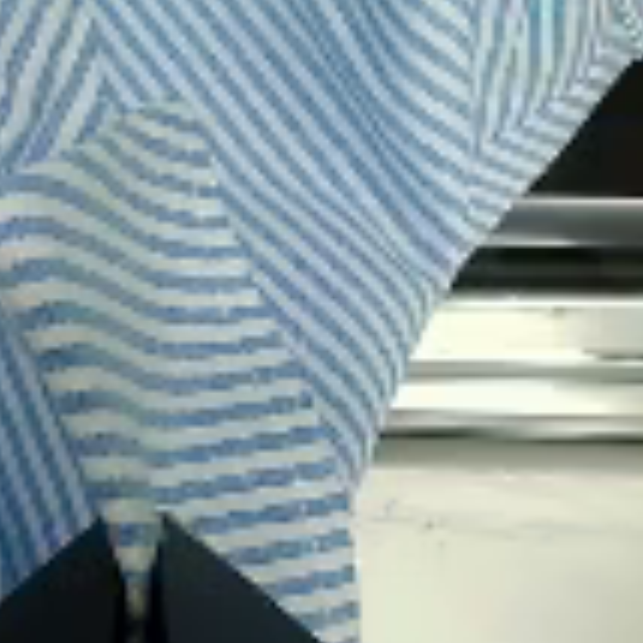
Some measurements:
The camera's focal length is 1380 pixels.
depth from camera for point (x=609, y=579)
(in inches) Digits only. 14.5
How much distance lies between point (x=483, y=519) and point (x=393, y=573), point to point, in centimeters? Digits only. 2.8
